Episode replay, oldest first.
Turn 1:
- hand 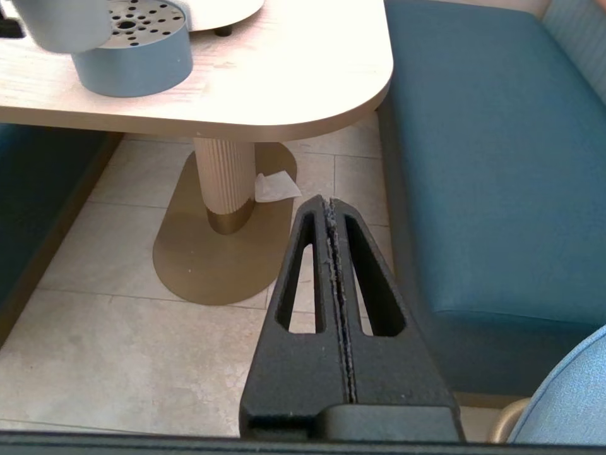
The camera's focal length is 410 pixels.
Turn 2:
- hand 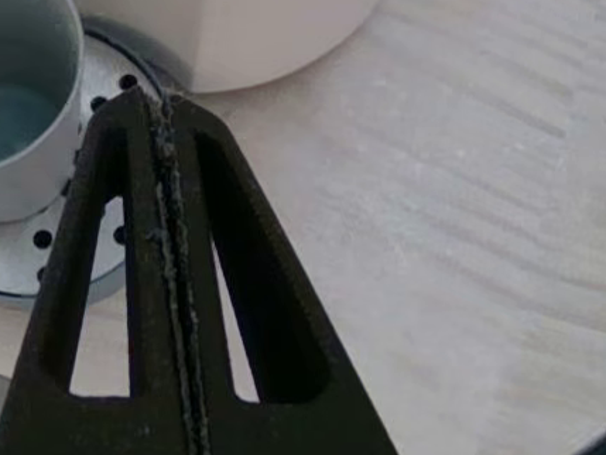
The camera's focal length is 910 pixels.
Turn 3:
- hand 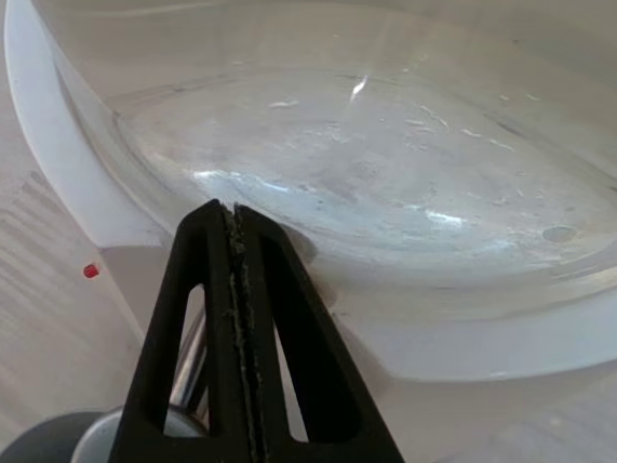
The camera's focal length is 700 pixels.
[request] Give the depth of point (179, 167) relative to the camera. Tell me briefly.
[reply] It's 16.5 cm away.
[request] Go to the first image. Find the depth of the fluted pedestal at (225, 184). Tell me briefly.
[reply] I'd say 110.2 cm.
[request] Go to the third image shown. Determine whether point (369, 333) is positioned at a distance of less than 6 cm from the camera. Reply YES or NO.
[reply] NO
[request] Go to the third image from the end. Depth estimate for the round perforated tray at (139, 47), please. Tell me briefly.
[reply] Maybe 36.1 cm.
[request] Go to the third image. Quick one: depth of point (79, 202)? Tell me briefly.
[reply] About 14.7 cm from the camera.
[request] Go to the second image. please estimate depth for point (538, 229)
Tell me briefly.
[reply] It's about 41.3 cm away.
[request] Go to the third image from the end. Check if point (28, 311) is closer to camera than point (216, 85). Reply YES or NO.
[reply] NO
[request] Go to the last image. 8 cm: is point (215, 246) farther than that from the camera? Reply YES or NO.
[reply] YES
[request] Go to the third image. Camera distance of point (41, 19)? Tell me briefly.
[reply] About 15.8 cm from the camera.
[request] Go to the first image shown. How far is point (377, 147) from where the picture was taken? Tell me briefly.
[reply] 154.8 cm.
